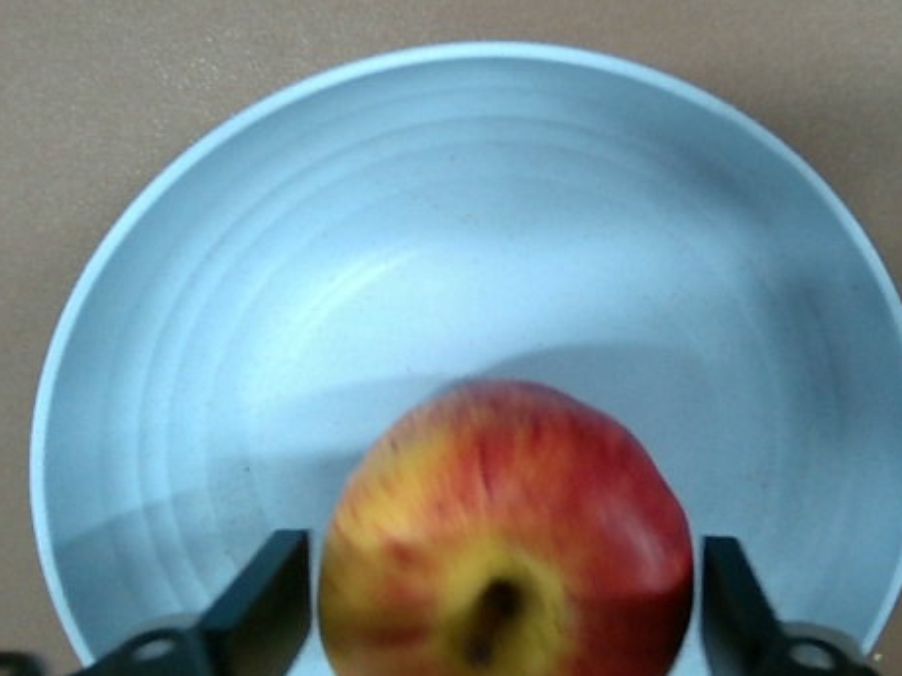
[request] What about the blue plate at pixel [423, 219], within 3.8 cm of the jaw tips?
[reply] nope
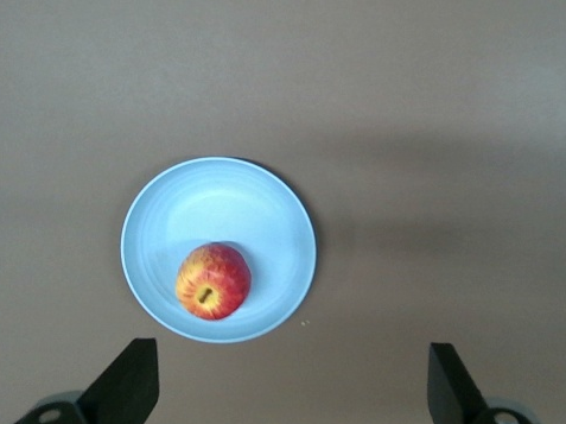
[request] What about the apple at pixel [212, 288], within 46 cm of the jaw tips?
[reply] yep
